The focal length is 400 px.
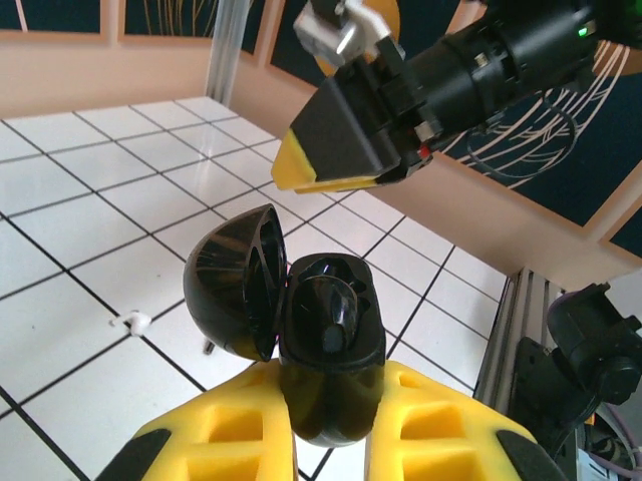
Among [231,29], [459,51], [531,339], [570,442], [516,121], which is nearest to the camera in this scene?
[459,51]

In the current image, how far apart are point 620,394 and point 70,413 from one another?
18.44 inches

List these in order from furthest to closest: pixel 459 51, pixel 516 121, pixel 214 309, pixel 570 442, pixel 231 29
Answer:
1. pixel 231 29
2. pixel 516 121
3. pixel 570 442
4. pixel 459 51
5. pixel 214 309

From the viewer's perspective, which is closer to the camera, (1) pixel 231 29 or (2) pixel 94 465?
(2) pixel 94 465

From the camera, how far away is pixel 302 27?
0.844 feet

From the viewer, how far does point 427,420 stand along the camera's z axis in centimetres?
6.9

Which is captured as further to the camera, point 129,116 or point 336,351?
point 129,116

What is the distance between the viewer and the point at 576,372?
1.262 feet

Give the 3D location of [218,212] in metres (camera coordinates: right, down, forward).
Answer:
(-0.137, -0.041, 0.539)

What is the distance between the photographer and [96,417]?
0.962ft

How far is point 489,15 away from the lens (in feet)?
0.752

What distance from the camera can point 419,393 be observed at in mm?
72

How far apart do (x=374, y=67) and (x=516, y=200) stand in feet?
1.823

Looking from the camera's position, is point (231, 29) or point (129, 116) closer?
point (129, 116)

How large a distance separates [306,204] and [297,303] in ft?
1.848

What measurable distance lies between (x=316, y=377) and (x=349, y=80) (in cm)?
19.4

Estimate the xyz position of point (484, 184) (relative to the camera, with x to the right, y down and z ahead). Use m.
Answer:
(0.291, -0.102, 0.697)

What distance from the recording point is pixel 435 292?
56.2 cm

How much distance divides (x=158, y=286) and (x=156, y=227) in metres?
0.097

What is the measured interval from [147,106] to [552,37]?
26.76 inches

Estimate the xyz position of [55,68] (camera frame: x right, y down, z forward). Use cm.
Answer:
(-38.8, -25.7, 57.8)

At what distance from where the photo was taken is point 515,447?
0.058 metres

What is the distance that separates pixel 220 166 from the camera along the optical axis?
2.088ft
